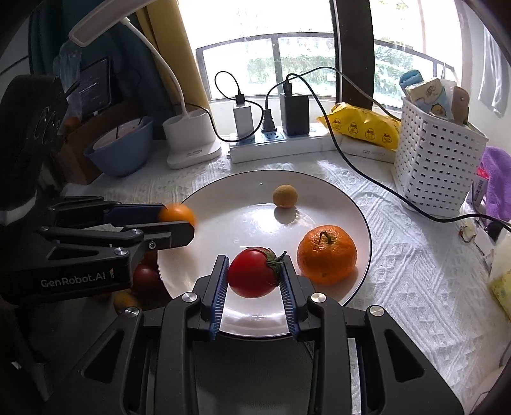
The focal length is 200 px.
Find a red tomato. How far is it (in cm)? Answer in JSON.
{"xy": [252, 272], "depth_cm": 10.0}
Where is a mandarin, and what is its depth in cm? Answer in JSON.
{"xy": [326, 254], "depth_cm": 11.6}
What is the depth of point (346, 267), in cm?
11.4
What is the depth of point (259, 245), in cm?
17.2
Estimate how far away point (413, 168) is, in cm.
15.3
